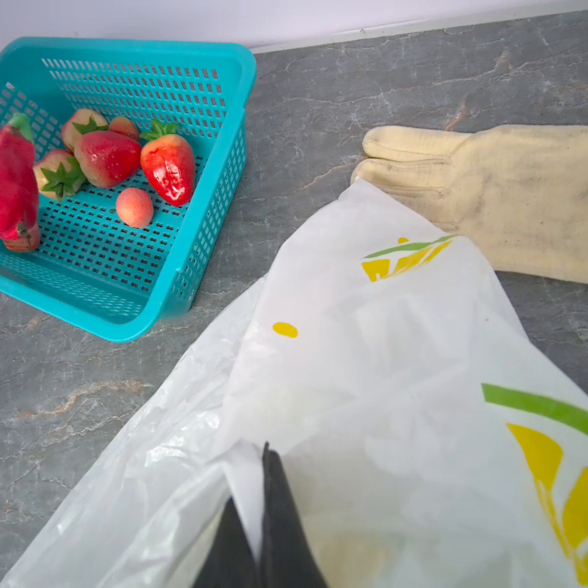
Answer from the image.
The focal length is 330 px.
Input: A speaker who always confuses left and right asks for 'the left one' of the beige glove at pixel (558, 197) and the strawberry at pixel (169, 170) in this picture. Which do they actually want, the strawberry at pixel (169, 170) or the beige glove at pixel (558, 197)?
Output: the beige glove
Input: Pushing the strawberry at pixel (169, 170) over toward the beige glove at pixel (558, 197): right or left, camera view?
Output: right
